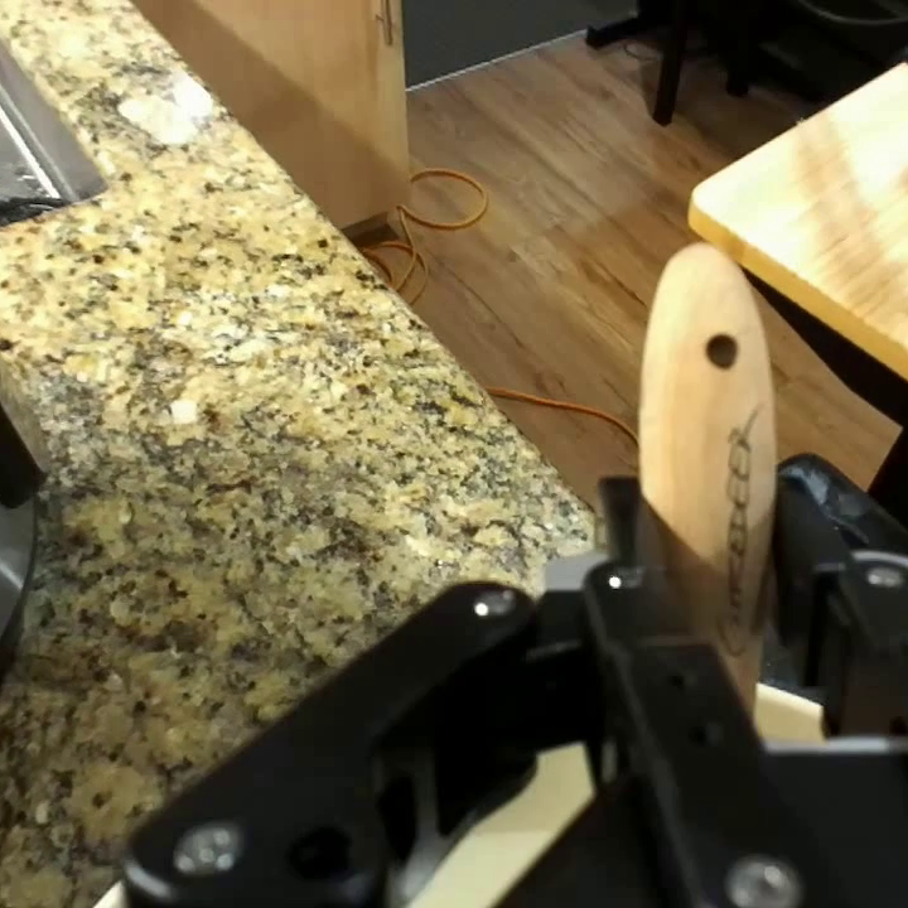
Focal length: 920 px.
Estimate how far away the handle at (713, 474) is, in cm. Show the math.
Real size ≈ 2.1 cm
Endpoints: (641, 474), (773, 474)
Size in the image = 773 - 641 = 132 px
Depth = focal length · real size / size in the image = 920 · 2.1 / 132 = 14.6 cm
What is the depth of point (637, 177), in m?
2.003
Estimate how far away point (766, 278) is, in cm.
51.0
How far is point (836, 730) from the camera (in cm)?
12.5
